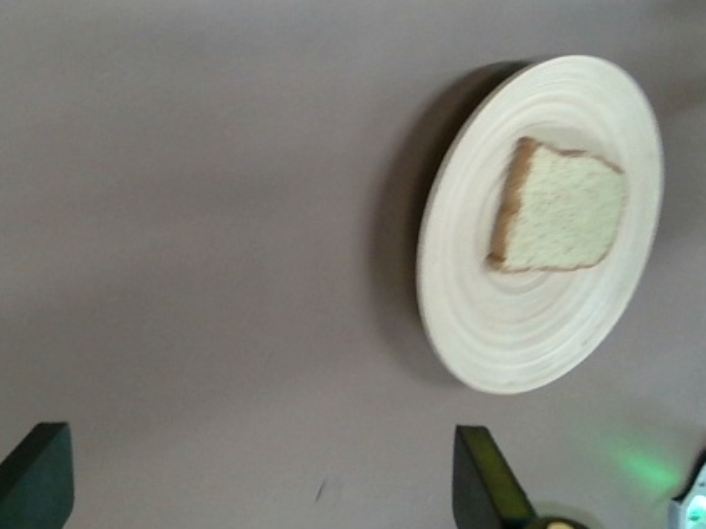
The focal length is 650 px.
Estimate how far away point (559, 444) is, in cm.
72.5
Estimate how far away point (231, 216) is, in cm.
44.4
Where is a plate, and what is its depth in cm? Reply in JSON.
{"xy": [507, 335], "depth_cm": 58.7}
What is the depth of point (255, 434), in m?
0.50
